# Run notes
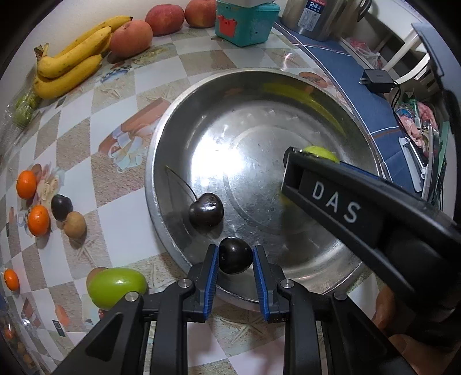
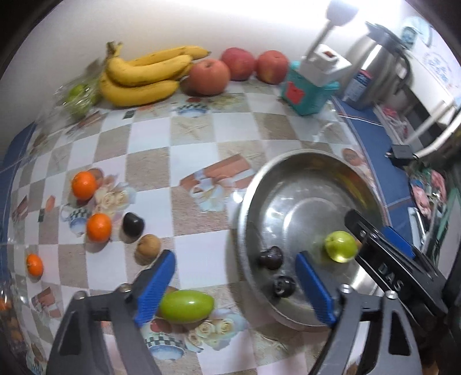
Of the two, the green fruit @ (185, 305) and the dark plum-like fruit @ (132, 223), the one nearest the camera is the green fruit.
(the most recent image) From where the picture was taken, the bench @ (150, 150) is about 22 cm away.
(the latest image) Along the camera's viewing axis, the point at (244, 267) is 16 cm out.
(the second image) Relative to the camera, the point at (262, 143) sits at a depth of 25 cm.
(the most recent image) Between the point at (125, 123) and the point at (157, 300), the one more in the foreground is the point at (157, 300).
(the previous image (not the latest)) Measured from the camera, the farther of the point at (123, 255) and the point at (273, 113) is the point at (273, 113).
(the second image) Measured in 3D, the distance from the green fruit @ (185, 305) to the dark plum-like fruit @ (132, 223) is 10 cm.
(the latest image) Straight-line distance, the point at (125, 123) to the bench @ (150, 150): 9 cm.
